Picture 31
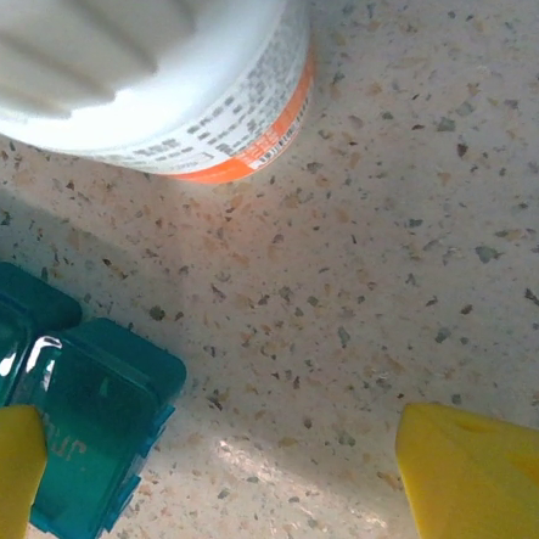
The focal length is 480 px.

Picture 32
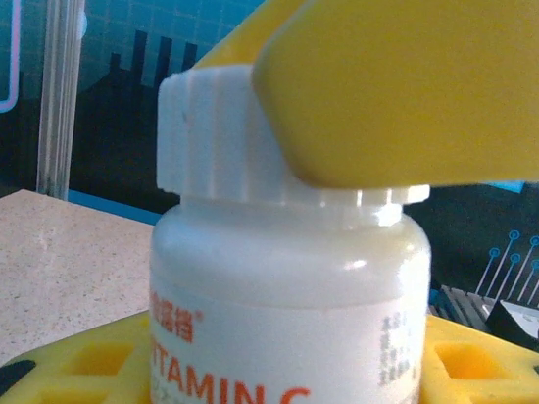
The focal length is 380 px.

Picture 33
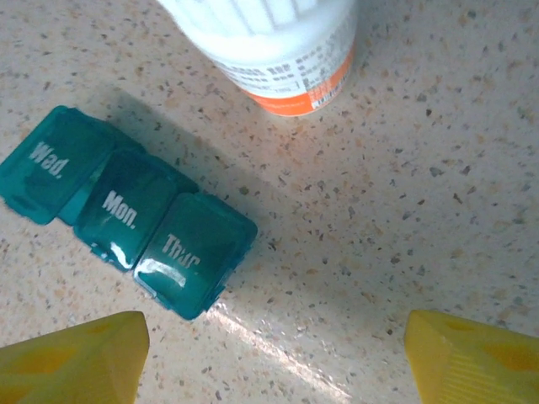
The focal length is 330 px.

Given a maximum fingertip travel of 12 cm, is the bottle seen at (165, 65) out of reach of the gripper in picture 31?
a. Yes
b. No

b

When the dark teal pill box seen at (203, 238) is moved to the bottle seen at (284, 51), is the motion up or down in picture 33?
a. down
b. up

b

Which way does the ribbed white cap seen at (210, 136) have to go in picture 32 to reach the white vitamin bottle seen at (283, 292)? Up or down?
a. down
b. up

a

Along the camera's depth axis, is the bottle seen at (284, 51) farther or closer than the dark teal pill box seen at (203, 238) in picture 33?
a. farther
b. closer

b

